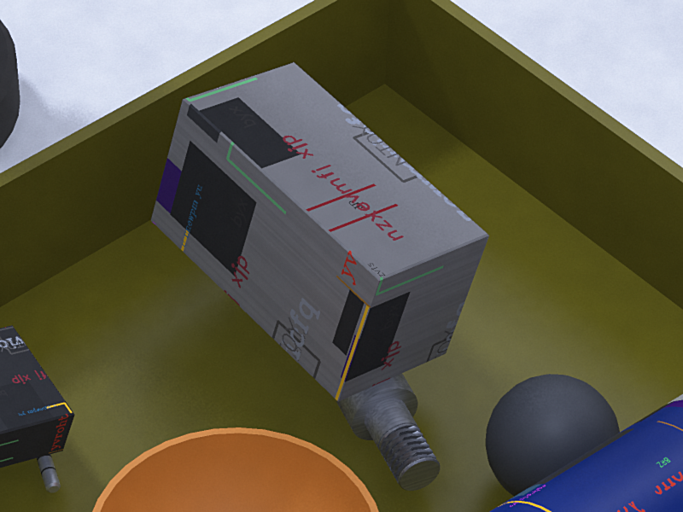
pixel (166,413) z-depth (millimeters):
1169
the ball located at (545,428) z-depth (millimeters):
1099
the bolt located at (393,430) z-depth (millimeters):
1133
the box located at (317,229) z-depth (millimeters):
1102
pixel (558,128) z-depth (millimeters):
1228
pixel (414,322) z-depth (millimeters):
1127
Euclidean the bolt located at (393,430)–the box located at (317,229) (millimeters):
96
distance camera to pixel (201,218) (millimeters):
1158
